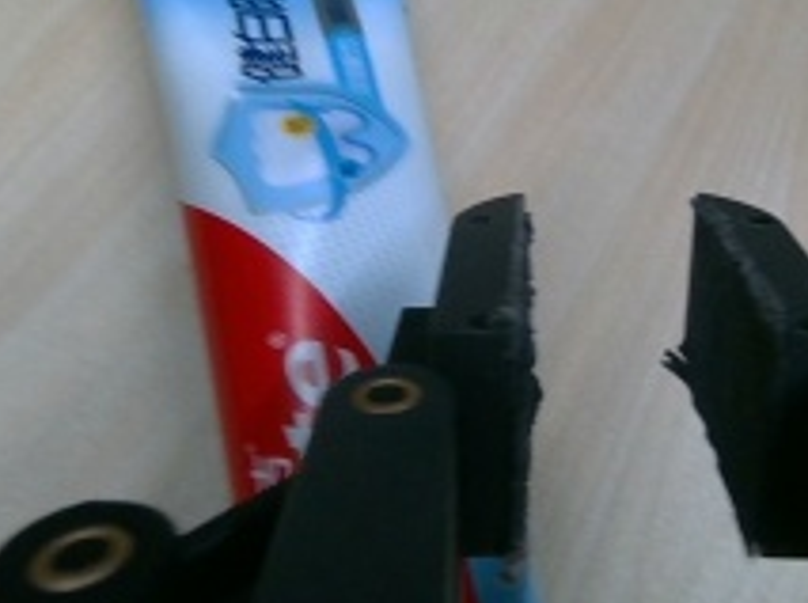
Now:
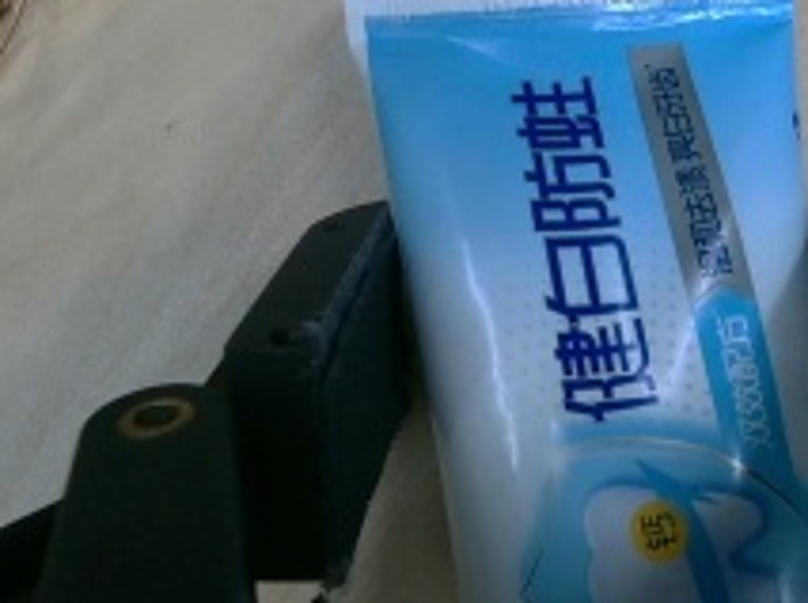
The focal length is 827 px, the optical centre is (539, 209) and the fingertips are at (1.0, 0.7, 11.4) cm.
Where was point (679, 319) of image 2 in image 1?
[318, 45]
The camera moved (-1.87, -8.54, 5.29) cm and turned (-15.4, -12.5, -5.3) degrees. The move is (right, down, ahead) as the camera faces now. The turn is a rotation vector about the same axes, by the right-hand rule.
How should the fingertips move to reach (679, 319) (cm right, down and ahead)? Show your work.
In image 1: (318, 45)
Lens distortion: small
Without the rotation = (318, 45) rotated by (15.4, 12.5, 5.3) degrees = (520, -209)
Shift in y = -209 − 319 = -528 px
Pixels from centre = -209 − 209 = -418 px
Depth = (focal length × move down − pixels from centre × move ahead) ÷ shift = (827 × (-8.54) − (-418) × 5.29) ÷ (-528) = (-7062.58 − (-2211.22)) ÷ (-528) = -4851.36 ÷ (-528) = 9.2 cm
Right of the camera = (x − centre x) × depth ÷ focal length = (679 − 539) × 9.2 ÷ 827 = 1.6 cm
Down from the camera = (y − centre y) × depth ÷ focal length = (319 − 209) × 9.2 ÷ 827 = 1.2 cm
Offset = (right, down, depth) − fingertips = (1.6, 1.2, 9.2) − (1.0, 0.7, 11.4) = (0.6, 0.5, -2.2) cm
Between the fingers? yes
